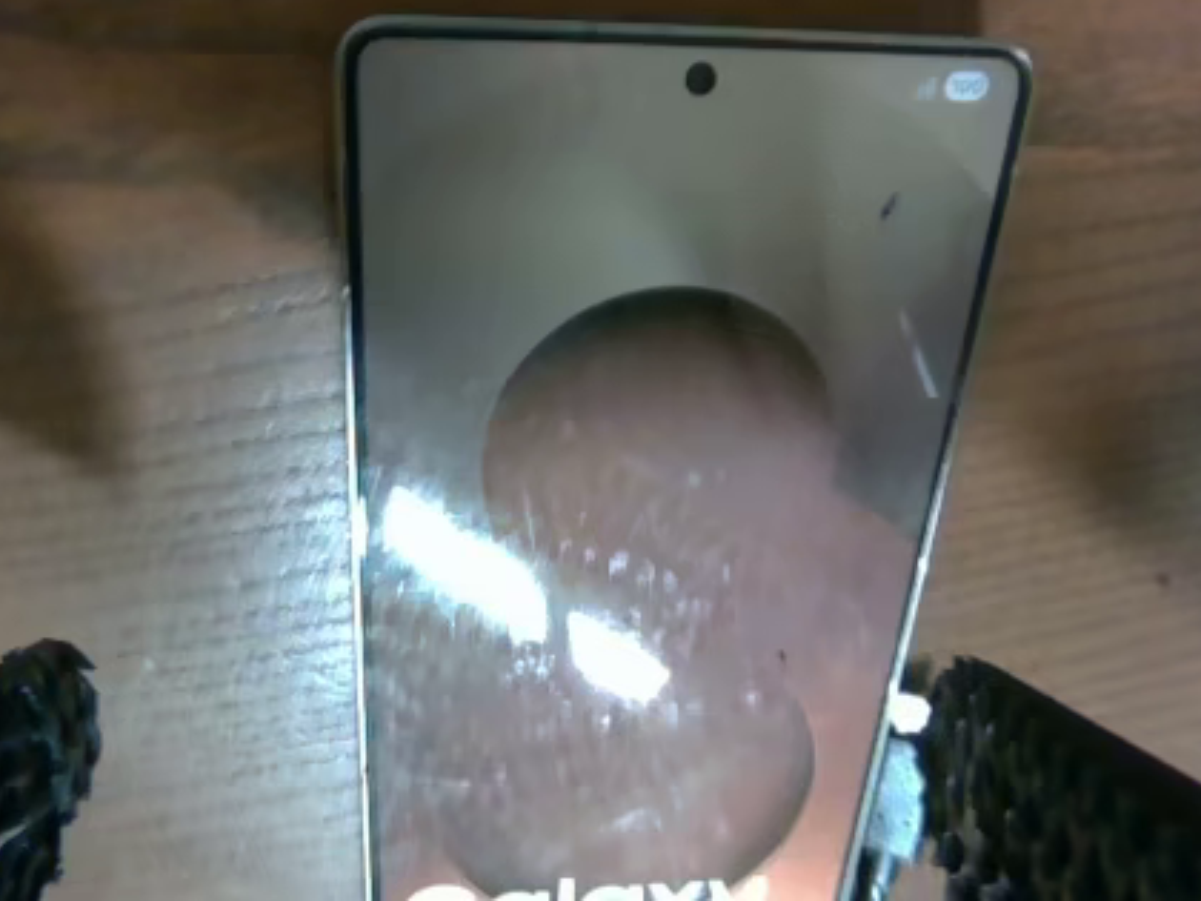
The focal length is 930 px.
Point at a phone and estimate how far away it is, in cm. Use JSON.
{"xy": [673, 213], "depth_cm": 10.5}
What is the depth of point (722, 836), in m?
0.145
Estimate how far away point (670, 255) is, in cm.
10.7
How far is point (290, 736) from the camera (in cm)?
13.6
